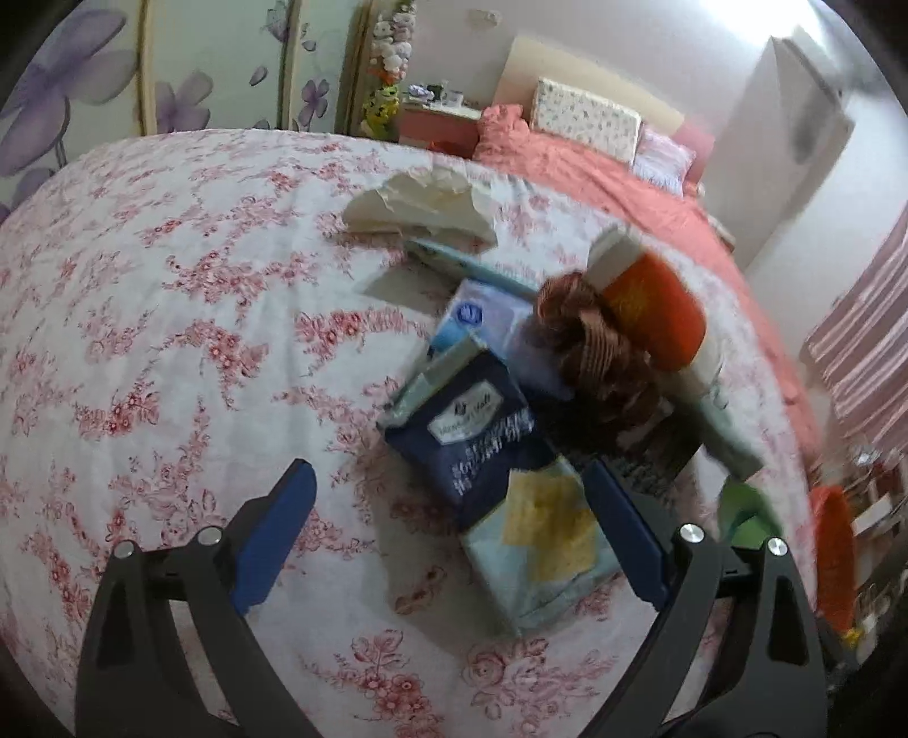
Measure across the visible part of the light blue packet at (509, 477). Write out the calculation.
Physical size ≈ 4.1 cm
Opposite edges: (454, 513), (553, 449)
Size in pixels = √((553 − 454)² + (513 − 449)²) = 118 px
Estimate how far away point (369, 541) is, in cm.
11.9
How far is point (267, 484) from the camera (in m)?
0.120
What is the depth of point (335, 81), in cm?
138.3
